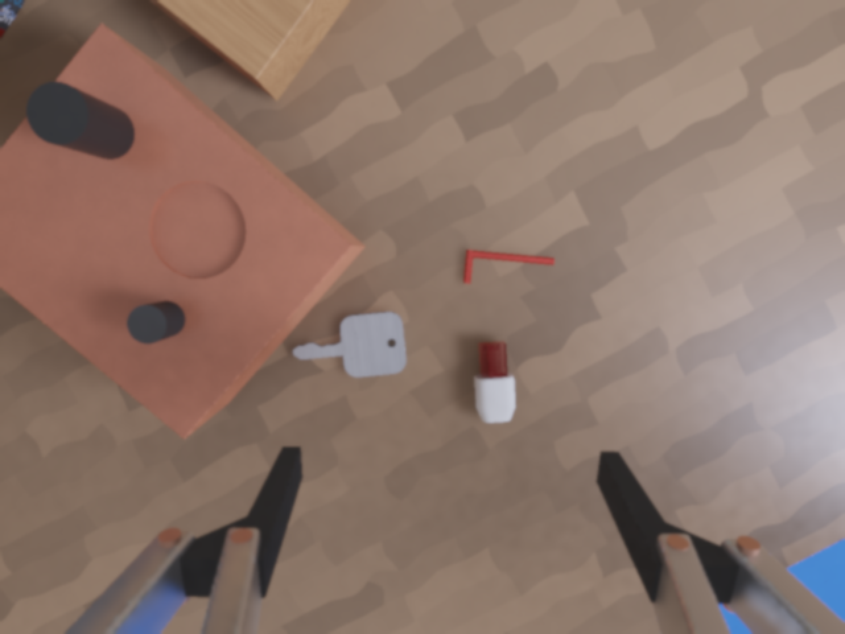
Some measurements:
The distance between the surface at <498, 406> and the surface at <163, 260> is 149 mm.
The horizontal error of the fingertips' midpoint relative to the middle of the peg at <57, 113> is 154 mm.
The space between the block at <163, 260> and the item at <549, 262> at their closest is 45 mm.
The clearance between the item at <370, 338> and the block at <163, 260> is 6 mm.
